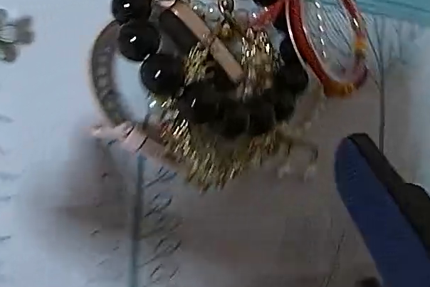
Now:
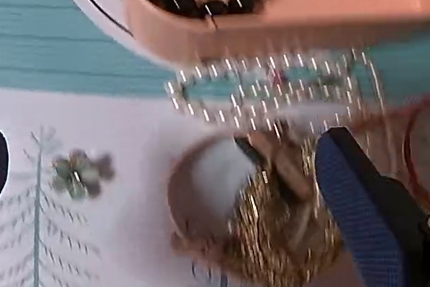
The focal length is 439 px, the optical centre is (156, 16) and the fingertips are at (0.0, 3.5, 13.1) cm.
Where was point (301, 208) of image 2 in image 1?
[232, 94]
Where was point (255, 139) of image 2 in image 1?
[186, 15]
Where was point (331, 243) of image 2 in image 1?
[262, 145]
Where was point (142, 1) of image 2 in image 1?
out of view
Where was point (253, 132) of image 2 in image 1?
[183, 7]
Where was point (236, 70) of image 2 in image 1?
out of view
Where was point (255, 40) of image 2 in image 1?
out of view
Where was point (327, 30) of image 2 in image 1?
out of view
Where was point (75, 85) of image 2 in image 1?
out of view
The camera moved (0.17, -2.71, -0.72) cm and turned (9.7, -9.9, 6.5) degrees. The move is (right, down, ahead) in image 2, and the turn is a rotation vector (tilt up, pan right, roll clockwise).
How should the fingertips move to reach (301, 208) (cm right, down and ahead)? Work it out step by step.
In image 1: (232, 94)
Lens distortion: too large to triangulate
Depth ~ 16.4 cm
Right of the camera ~ 6.1 cm
Down from the camera ~ 8.0 cm
From the fingertips = (right, down, depth) - fingertips = (6.1, 8.0, 16.4) - (0.0, 3.5, 13.1) = (6.1, 4.5, 3.3) cm
Between the fingers? no
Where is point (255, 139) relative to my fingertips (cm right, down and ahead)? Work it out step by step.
In image 1: (186, 15)
Lens distortion: too large to triangulate
Depth ~ 17.4 cm
Right of the camera ~ 4.1 cm
Down from the camera ~ 5.1 cm
From the fingertips = (right, down, depth) - fingertips = (4.1, 5.1, 17.4) - (0.0, 3.5, 13.1) = (4.1, 1.6, 4.3) cm
Between the fingers? no
